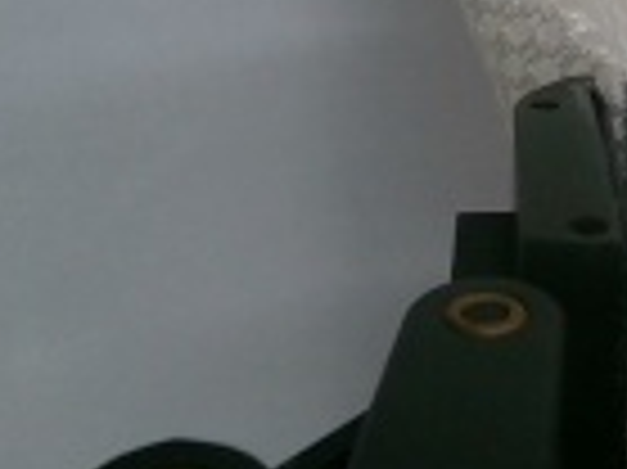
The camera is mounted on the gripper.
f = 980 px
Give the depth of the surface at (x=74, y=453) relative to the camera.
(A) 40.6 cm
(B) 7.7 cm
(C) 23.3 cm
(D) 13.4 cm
(D) 13.4 cm
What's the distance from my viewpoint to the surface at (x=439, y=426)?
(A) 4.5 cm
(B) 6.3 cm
(B) 6.3 cm
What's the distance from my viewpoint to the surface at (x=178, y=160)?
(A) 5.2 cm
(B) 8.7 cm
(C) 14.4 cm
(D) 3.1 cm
(C) 14.4 cm
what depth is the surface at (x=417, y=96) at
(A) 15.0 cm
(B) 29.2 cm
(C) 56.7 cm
(A) 15.0 cm
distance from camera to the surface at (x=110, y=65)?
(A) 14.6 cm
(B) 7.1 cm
(A) 14.6 cm
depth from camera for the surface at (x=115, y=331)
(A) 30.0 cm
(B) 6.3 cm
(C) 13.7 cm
(C) 13.7 cm
